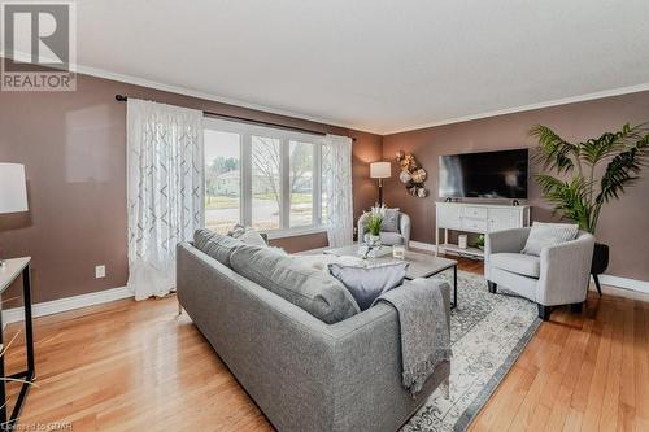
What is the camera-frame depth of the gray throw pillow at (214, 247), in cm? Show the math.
Edge pixels: (194, 232), (232, 253)
Physical span parallel to the image plane ≈ 33.2 cm
Apparent span = √((232 - 194)² + (253 - 232)²) = 43 px
Focal length ≈ 300 px
Depth = focal length × physical span / apparent span = 300 × 33.2 / 43 = 231.6 cm
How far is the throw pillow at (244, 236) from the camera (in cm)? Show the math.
Edge pixels: (228, 230), (267, 244)
Physical span parallel to the image plane ≈ 39.4 cm
Apparent span = √((267 - 228)² + (244 - 230)²) = 41 px
Depth = focal length × physical span / apparent span = 300 × 39.4 / 41 = 288.3 cm
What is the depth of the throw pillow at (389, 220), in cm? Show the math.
Edge pixels: (390, 208), (390, 232)
Physical span parallel to the image plane ≈ 38.0 cm
Apparent span = 232 - 208 = 24 px
Depth = focal length × physical span / apparent span = 300 × 38.0 / 24 = 475.0 cm
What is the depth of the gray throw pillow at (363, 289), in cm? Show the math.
Edge pixels: (329, 271), (406, 271)
Physical span parallel to the image plane ≈ 38.3 cm
Apparent span = 406 - 329 = 77 px
Depth = focal length × physical span / apparent span = 300 × 38.3 / 77 = 149.2 cm
